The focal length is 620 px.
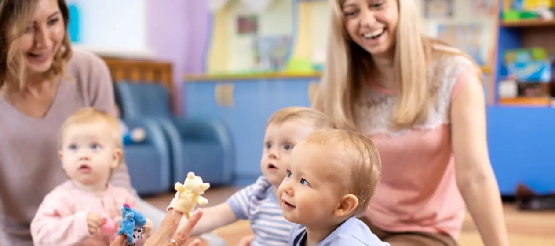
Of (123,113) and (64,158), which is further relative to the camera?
(123,113)

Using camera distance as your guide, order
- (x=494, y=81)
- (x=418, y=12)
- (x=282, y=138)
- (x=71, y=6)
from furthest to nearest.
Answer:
(x=71, y=6), (x=494, y=81), (x=418, y=12), (x=282, y=138)

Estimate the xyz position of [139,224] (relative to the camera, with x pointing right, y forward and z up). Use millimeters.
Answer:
(-264, 1179, -193)

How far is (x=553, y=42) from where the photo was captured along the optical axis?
423cm

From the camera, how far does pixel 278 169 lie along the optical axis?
4.58 ft

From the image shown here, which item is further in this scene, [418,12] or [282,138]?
[418,12]

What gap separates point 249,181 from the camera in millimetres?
4914

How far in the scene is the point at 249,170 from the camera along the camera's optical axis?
4887 mm

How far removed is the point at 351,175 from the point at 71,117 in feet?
2.65

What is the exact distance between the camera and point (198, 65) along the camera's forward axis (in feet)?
18.6

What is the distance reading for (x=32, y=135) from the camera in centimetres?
172

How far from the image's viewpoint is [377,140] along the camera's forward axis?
1680 millimetres

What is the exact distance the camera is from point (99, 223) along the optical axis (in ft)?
4.66

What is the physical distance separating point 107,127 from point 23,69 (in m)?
0.27

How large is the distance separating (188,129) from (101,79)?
3042mm

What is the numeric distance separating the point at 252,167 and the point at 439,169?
3.28 m

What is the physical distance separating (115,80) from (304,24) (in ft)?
5.22

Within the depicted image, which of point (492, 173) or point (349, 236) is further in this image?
point (492, 173)

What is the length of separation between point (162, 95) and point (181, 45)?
71cm

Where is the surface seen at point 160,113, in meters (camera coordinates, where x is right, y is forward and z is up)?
(-0.96, 5.05, 0.08)

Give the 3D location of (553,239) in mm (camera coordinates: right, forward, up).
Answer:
(1357, 3033, -569)

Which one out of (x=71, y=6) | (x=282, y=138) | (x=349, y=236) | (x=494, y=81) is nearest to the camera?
(x=349, y=236)

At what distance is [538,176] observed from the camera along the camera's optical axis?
3.94 m
